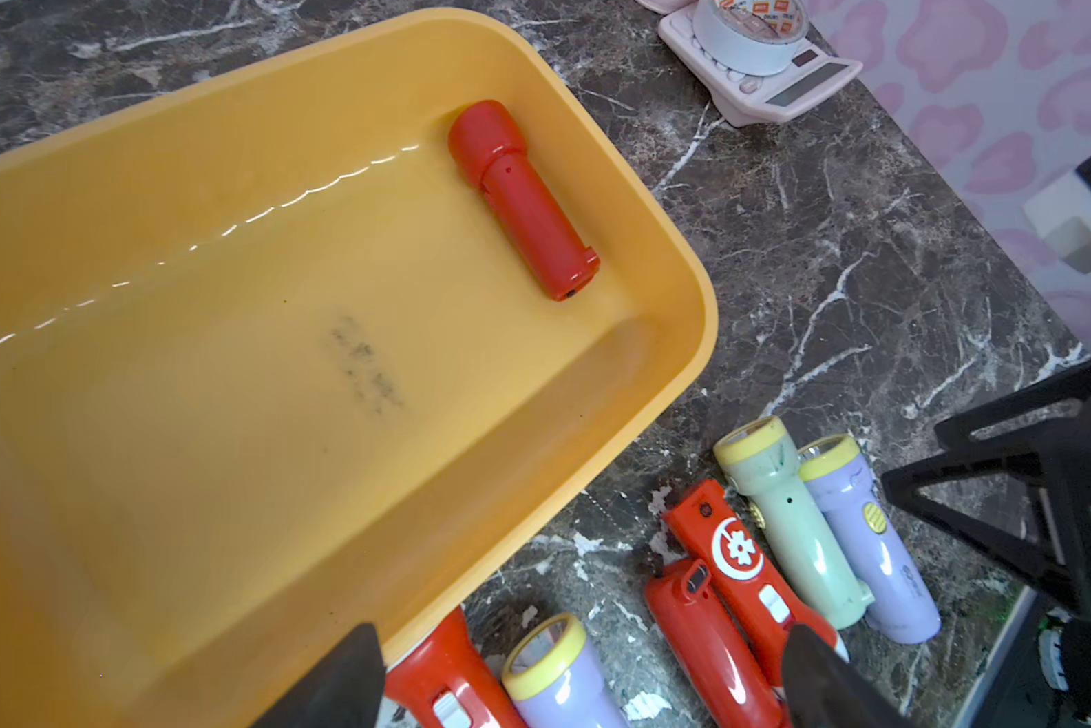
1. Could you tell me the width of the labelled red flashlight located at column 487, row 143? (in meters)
around 0.036 meters
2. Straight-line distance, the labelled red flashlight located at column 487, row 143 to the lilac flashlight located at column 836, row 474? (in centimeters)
around 28.7 centimeters
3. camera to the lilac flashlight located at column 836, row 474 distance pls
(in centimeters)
around 28.1 centimeters
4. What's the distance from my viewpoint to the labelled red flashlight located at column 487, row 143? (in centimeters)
around 28.8 centimeters
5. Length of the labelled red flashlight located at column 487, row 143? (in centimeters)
around 12.8 centimeters
